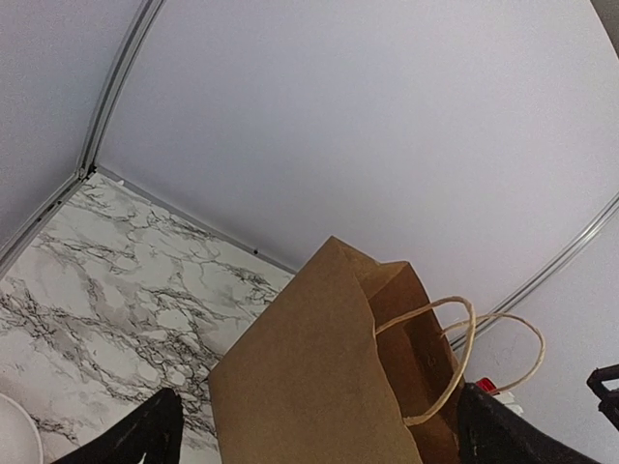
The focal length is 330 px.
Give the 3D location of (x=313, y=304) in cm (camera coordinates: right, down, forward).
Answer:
(-0.1, 6.0, 29.2)

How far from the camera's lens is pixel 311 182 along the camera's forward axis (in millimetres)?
659

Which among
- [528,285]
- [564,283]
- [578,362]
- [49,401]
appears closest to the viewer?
[49,401]

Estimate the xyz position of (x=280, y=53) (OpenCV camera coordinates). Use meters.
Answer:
(-0.060, -0.320, 0.504)

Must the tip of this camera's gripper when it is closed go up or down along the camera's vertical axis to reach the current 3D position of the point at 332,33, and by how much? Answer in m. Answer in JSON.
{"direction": "up", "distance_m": 0.405}

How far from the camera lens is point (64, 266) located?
39.1 cm

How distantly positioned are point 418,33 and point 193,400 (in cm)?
69.5

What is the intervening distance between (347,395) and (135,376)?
0.986 ft

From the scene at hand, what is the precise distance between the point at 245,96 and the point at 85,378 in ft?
1.695

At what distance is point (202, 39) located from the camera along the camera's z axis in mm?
475

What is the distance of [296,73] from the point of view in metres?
0.527

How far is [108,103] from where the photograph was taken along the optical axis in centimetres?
50.7

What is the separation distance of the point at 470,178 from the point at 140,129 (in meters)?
0.706

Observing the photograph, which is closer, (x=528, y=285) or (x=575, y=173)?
(x=575, y=173)

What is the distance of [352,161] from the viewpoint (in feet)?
2.085

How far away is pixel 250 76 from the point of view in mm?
525

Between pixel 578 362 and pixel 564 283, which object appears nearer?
pixel 578 362

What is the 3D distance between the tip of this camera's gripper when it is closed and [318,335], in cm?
18.6

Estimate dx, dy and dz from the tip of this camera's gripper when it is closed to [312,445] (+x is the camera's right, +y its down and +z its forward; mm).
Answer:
(-3, 127, 153)

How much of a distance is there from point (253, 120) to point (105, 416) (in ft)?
1.748

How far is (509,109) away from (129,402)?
83.9cm

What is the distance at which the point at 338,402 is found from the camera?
239mm

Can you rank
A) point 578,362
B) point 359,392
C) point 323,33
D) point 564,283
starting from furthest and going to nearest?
point 564,283 > point 578,362 > point 323,33 > point 359,392

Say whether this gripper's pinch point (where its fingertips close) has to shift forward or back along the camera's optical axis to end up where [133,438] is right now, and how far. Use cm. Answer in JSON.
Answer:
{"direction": "back", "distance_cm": 2.9}

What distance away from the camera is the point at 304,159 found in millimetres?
627

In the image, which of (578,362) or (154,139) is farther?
(578,362)

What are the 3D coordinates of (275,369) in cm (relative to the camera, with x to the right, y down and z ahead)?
(-4.1, 13.3, 31.0)
